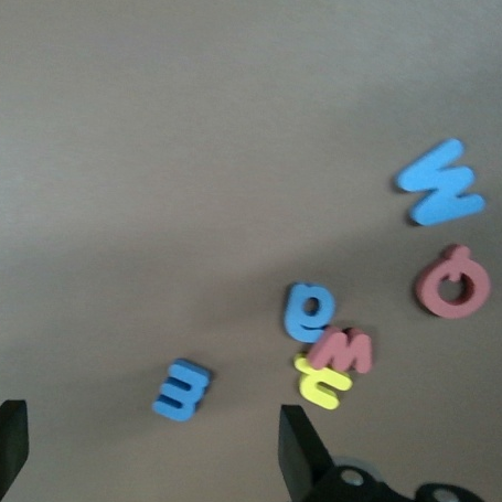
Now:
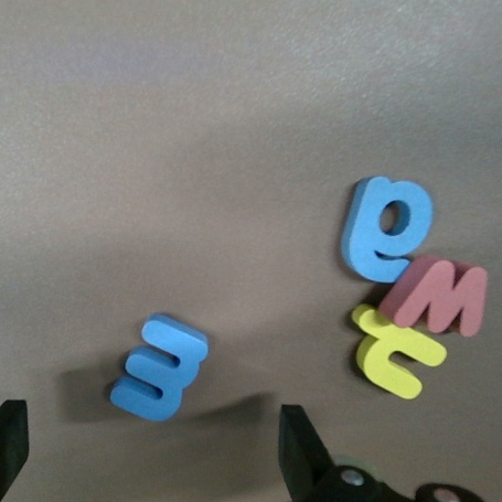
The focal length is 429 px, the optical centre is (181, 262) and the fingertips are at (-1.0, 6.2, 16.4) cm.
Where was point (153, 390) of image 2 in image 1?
[176, 403]
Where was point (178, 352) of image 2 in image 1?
[190, 382]
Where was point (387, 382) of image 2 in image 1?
[316, 399]
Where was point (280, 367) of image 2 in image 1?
[253, 391]
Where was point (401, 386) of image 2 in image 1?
[325, 402]
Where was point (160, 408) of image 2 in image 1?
[181, 413]
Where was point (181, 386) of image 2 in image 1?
[193, 401]
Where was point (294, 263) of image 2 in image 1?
[256, 331]
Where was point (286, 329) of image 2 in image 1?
[255, 368]
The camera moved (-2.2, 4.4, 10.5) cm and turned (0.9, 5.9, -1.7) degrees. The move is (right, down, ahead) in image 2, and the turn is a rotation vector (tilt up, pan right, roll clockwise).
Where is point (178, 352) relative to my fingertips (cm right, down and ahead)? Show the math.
Match in image 1: (190, 382)
Lens distortion: small
Without the rotation = (190, 382) rotated by (-0.9, -5.9, 1.7) degrees = (142, 389)
Disparity in y = 389 - 352 = 37 px
Pixels from centre = 389 - 262 = 127 px
Depth = (focal length · move down - pixels from centre · move ahead) / disparity = (429 · 4.4 - 127 · 10.5) / 37 = (1887.6 - 1333.5) / 37 = 554.1 / 37 = 15.0 cm
Right of the camera = (x - centre x) · depth / focal length = (178 - 181) · 15.0 / 429 = -0.1 cm
Down from the camera = (y - centre y) · depth / focal length = (352 - 262) · 15.0 / 429 = 3.1 cm
From the fingertips = (right, down, depth) - fingertips = (-0.1, 3.1, 15.0) - (-1.0, 6.2, 16.4) = (0.9, -3.1, -1.4) cm
Would the fingertips close on that exact spot? no
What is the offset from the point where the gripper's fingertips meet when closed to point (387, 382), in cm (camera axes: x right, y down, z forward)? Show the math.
Match in image 1: (316, 399)
Lens distortion: small
Without the rotation = (316, 399) rotated by (-0.9, -5.9, 1.7) degrees = (265, 406)
Disparity in x = 265 - 387 = -122 px
Pixels from centre = 265 - 181 = 84 px
Depth = (focal length · move right - pixels from centre · move ahead) / disparity = (429 · (-2.2) - 84 · 10.5) / (-122) = (-943.8 - 882) / (-122) = -1825.8 / (-122) = 15.0 cm
Right of the camera = (x - centre x) · depth / focal length = (387 - 181) · 15.0 / 429 = 7.2 cm
Down from the camera = (y - centre y) · depth / focal length = (382 - 262) · 15.0 / 429 = 4.2 cm
From the fingertips = (right, down, depth) - fingertips = (7.2, 4.2, 15.0) - (-1.0, 6.2, 16.4) = (8.2, -2.0, -1.4) cm
Would the fingertips close on that exact spot? no
